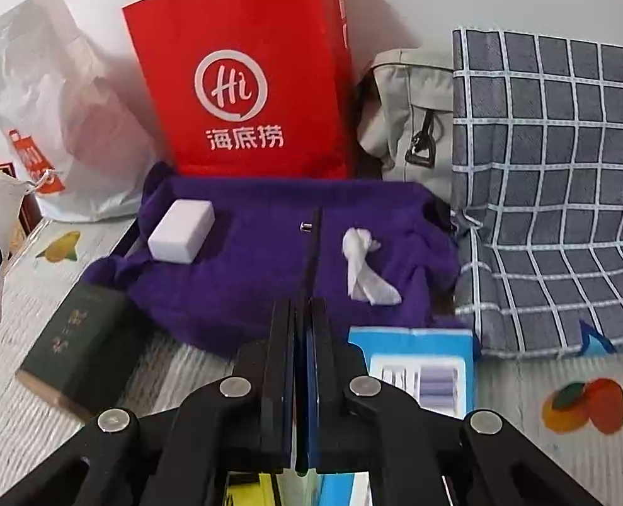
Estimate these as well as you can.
(1) Is the white block at (182, 233) or is the dark green book at (84, 343) the farther one from the camera?
Solution: The farther one is the white block.
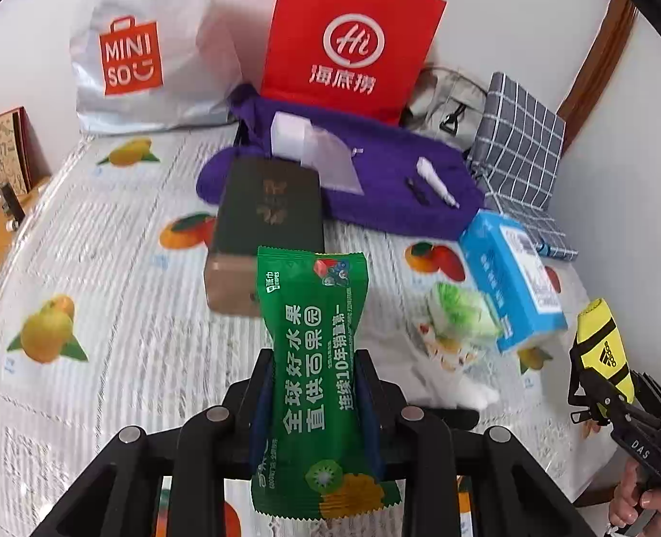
(2) Is the green-and-white soft pack at (460, 317) or is the purple cloth bag at (367, 180) the farther one from the camera?
Solution: The farther one is the purple cloth bag.
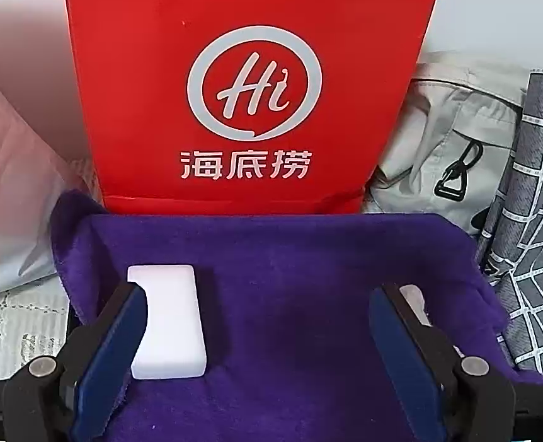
(3) Is the sponge block at (167, 321) or is the red paper bag at (252, 41) the farther one from the camera?
Solution: The farther one is the sponge block.
